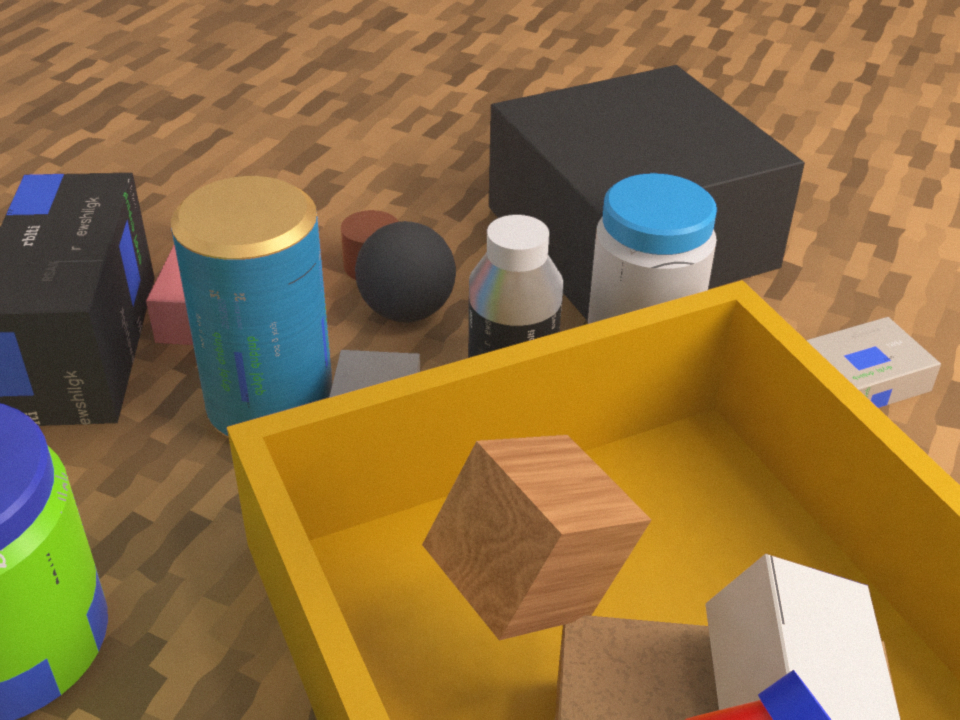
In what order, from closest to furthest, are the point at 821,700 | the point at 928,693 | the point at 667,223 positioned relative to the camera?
the point at 821,700 < the point at 928,693 < the point at 667,223

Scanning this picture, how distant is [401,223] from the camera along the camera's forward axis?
0.637m

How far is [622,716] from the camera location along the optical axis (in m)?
0.408

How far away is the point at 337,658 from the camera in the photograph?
396 millimetres

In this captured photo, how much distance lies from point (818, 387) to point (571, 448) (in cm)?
13.5

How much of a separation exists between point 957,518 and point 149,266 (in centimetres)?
45.7

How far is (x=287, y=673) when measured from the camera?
1.569ft

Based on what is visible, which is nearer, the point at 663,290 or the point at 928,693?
the point at 928,693

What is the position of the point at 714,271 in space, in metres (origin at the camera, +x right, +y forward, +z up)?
(0.139, 0.679, 0.052)

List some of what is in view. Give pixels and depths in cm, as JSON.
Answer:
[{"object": "block", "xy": [533, 533], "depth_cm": 39.9}, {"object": "can", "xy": [253, 297], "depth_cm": 51.7}]

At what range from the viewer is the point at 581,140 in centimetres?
67.0

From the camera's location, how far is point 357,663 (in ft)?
1.293

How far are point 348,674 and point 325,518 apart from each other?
14.1 centimetres

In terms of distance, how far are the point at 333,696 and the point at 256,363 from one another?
0.627 ft

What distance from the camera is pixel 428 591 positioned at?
508 millimetres

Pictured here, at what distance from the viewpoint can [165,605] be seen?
19.85 inches

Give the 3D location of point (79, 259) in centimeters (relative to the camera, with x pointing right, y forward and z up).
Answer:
(-20.1, 57.5, 5.0)

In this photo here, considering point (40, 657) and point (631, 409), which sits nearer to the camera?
point (40, 657)
